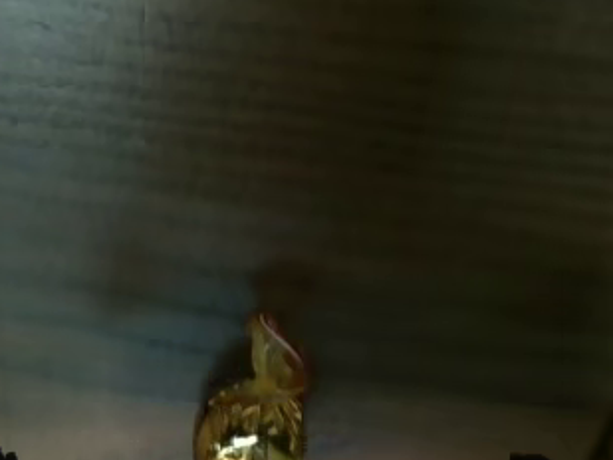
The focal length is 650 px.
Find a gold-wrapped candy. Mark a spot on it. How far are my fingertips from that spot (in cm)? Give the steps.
Where the fingertips would meet: at (270, 457), depth ≈ 9.9 cm
Gold-wrapped candy: at (252, 441), depth ≈ 11.4 cm
Ahead = object depth - fingertip depth = 11.4 - 9.9 = 1.5 cm
Right of the fingertips ≈ -0.3 cm
Down from the fingertips ≈ 0.2 cm
Distance = √(ahead² + right² + down²) = √(1.5² + (-0.3)² + 0.2²) = 1.5 cm
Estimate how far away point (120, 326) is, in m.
0.122
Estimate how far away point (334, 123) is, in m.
0.108
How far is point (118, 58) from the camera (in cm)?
10.4
